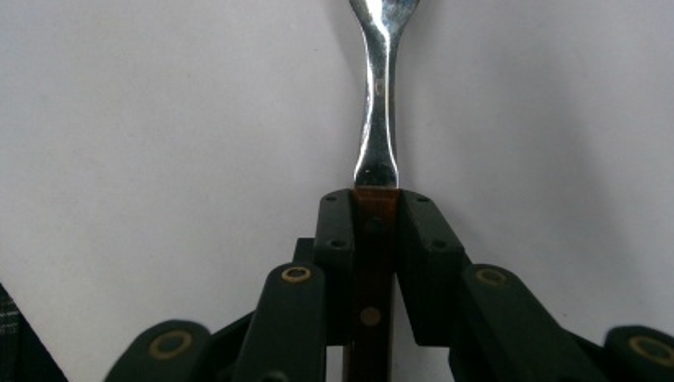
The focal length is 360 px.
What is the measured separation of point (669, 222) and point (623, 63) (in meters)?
0.051

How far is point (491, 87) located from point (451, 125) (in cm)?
1.6

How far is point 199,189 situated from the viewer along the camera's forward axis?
0.371 ft

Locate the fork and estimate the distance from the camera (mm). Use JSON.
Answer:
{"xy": [376, 118], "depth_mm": 86}

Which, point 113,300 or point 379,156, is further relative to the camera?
point 113,300

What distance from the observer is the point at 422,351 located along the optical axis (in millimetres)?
109

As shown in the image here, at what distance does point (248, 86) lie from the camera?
10.9cm

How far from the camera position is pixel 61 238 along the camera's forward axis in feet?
0.384

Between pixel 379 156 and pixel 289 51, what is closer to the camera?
pixel 379 156

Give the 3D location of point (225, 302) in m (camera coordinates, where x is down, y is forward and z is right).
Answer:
(0.037, 0.117, -0.037)

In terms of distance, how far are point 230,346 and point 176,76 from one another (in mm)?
85

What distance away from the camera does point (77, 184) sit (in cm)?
11.5

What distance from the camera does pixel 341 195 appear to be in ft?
0.294

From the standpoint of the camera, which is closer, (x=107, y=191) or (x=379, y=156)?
(x=379, y=156)

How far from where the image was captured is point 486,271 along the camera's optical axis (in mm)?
68

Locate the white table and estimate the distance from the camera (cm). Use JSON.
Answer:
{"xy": [153, 118], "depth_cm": 11.1}

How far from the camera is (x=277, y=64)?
10.8cm

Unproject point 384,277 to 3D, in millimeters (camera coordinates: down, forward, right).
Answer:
(21, 86, 11)

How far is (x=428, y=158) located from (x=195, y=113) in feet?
0.241
